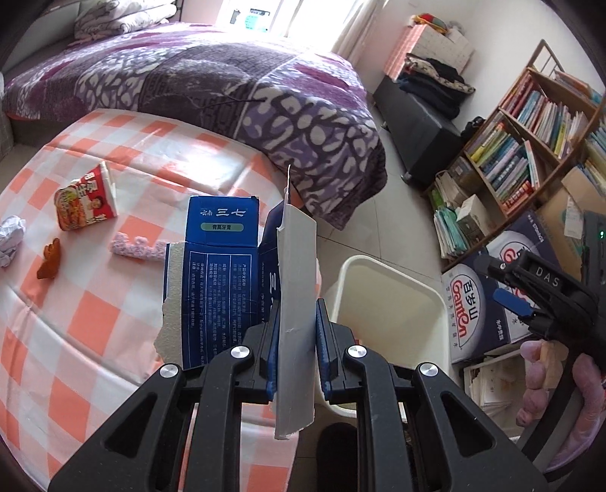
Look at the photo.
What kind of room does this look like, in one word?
Bedroom
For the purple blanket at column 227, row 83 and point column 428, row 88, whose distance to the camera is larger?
Point column 428, row 88
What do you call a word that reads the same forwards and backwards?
A palindrome
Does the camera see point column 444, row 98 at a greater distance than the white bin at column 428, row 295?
Yes
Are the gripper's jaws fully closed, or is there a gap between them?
There's a gap between them
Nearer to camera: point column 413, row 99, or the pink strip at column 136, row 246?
The pink strip at column 136, row 246
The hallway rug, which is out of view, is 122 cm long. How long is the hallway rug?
122 cm
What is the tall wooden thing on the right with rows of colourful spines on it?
It is a bookshelf filled with books.
